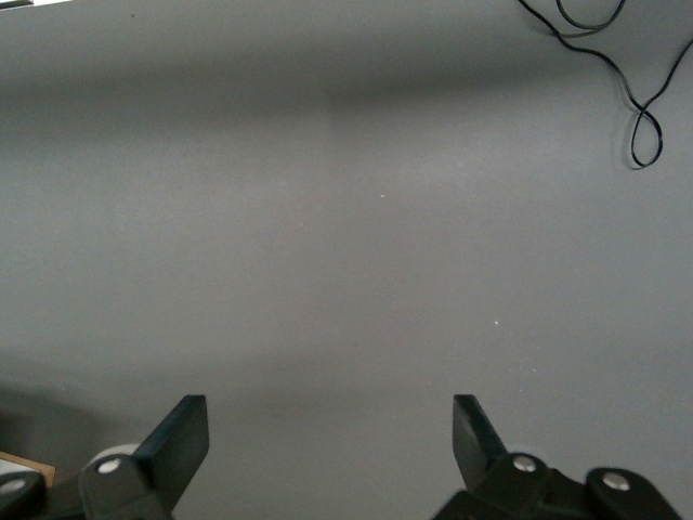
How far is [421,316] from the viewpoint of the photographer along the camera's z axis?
0.580 m

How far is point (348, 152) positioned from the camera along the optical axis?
1.853ft

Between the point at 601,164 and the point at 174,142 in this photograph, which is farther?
the point at 174,142

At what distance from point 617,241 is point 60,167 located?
780 millimetres

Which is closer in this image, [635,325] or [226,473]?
[635,325]

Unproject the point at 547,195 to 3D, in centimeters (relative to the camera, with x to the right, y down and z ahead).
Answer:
(26.2, -8.8, 55.2)

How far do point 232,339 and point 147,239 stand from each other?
187 mm

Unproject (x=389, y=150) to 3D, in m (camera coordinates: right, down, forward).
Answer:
(0.053, -0.149, 0.561)

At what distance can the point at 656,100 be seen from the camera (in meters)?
0.532

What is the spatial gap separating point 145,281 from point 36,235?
0.178m

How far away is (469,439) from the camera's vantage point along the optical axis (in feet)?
0.417

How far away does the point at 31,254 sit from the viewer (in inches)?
24.08

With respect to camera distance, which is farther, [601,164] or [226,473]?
[226,473]

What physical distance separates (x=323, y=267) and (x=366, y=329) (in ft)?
0.350

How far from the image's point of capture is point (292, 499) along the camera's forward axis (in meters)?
0.620

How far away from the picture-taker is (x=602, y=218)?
1.806 ft

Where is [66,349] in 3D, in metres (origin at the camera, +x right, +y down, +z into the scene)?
(-0.424, 0.132, 0.623)

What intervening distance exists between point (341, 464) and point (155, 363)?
31.1cm

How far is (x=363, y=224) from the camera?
22.56 inches

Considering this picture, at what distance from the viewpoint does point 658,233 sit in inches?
21.54

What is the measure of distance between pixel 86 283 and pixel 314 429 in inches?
15.64
